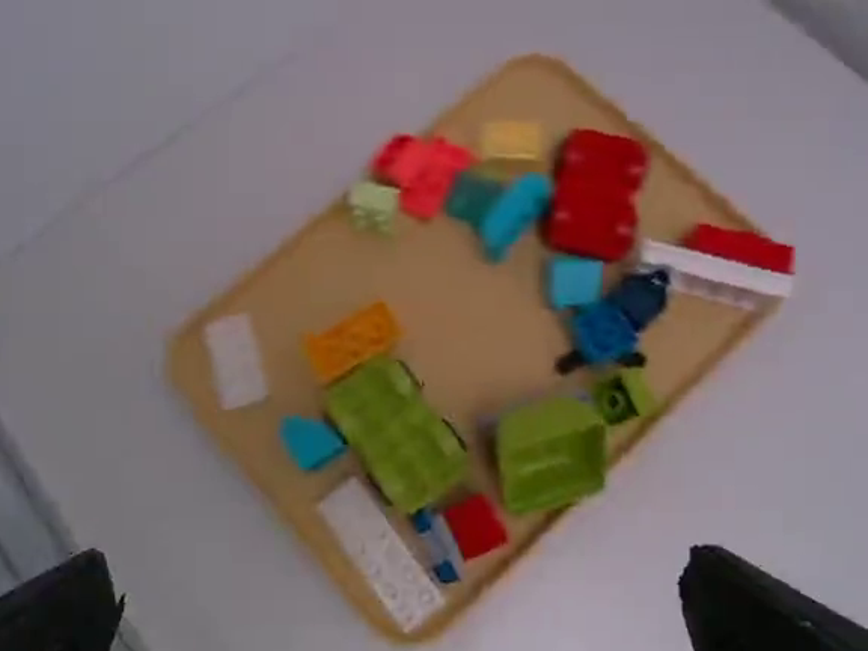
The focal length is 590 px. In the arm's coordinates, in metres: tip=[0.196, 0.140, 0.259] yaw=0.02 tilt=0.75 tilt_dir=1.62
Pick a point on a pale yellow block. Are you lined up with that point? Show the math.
Pale yellow block: at (511, 143)
Where the gripper would land if lowered vertically: (412, 555)
Offset right in the image ≈ 0.076 m
Offset up in the image ≈ 0.288 m
Image right, in the arm's axes = (cos(yaw), sin(yaw)) = (cos(0.02), sin(0.02)) = (1.000, 0.020)
Image up, in the arm's axes = (-sin(yaw), cos(yaw)) = (-0.020, 1.000)
Move = offset right * image right + offset up * image up = 0.076 * (1.000, 0.020) + 0.288 * (-0.020, 1.000) = (0.070, 0.290) m
Goal = tip + move = (0.196, 0.140) + (0.070, 0.290) = (0.266, 0.430) m
Distance to move = sqrt(0.070^2 + 0.290^2) = 0.298 m
Lined up (within 0.02 m)? 0.298 >= 0.02, so no
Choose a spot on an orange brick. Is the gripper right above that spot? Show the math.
Orange brick: at (351, 339)
Where the gripper would land if lowered vertically: (412, 555)
Offset right in the image ≈ -0.038 m
Offset up in the image ≈ 0.137 m
Image right, in the arm's axes = (cos(yaw), sin(yaw)) = (cos(0.02), sin(0.02)) = (1.000, 0.020)
Image up, in the arm's axes = (-sin(yaw), cos(yaw)) = (-0.020, 1.000)
Move = offset right * image right + offset up * image up = -0.038 * (1.000, 0.020) + 0.137 * (-0.020, 1.000) = (-0.041, 0.136) m
Goal = tip + move = (0.196, 0.140) + (-0.041, 0.136) = (0.155, 0.276) m
Distance to move = sqrt((-0.041)^2 + 0.136^2) = 0.142 m
Lined up (within 0.02 m)? 0.142 >= 0.02, so no
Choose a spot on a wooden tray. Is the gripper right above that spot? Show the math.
Wooden tray: at (464, 339)
Where the gripper would land if lowered vertically: (412, 555)
Offset right in the image ≈ 0.038 m
Offset up in the image ≈ 0.143 m
Image right, in the arm's axes = (cos(yaw), sin(yaw)) = (cos(0.02), sin(0.02)) = (1.000, 0.020)
Image up, in the arm's axes = (-sin(yaw), cos(yaw)) = (-0.020, 1.000)
Move = offset right * image right + offset up * image up = 0.038 * (1.000, 0.020) + 0.143 * (-0.020, 1.000) = (0.035, 0.144) m
Goal = tip + move = (0.196, 0.140) + (0.035, 0.144) = (0.231, 0.284) m
Distance to move = sqrt(0.035^2 + 0.144^2) = 0.148 m
Lined up (within 0.02 m)? 0.148 >= 0.02, so no
